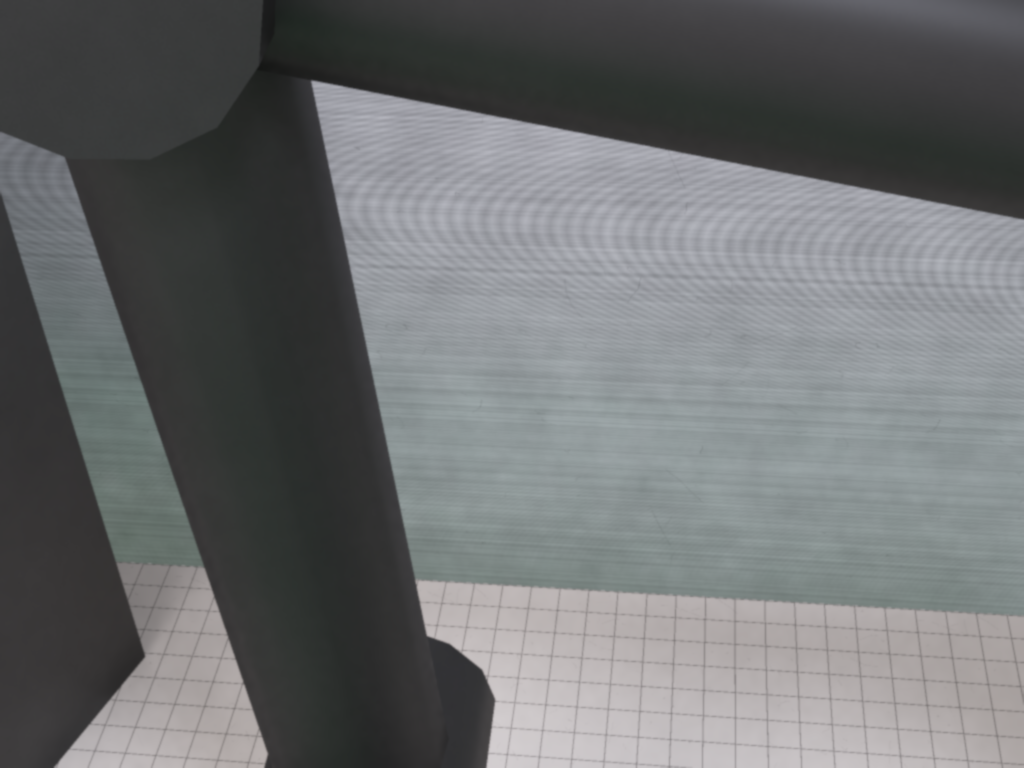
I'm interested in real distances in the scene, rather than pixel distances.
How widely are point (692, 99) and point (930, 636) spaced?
0.685 meters

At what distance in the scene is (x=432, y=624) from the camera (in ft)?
3.323

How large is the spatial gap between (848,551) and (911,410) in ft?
0.535

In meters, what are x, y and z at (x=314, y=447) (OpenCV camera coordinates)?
(-0.069, 0.022, 0.505)

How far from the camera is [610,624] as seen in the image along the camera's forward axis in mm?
1006

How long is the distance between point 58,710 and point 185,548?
409 mm

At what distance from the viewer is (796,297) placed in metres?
1.068

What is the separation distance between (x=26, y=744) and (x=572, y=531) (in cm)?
51.1

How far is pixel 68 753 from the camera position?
941 mm

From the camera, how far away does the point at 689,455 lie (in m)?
1.180

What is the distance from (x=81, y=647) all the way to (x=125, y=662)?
5.7cm

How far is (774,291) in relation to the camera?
1.067 metres

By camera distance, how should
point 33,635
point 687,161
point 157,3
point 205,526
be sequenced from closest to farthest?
point 157,3 < point 205,526 < point 33,635 < point 687,161

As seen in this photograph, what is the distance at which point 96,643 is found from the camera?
37.10 inches

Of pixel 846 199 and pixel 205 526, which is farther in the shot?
pixel 846 199

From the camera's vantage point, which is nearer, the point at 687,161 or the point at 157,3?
the point at 157,3

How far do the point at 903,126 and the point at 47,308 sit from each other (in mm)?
907

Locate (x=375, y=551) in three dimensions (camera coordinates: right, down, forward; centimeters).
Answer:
(-5.2, 6.4, 55.3)

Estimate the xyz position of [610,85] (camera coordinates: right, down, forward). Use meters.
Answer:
(0.027, -0.082, 0.394)

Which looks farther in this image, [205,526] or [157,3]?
[205,526]

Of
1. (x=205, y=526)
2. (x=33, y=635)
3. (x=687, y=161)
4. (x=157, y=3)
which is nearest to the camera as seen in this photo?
(x=157, y=3)

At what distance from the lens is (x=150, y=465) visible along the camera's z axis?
1262mm

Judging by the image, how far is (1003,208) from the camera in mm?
417
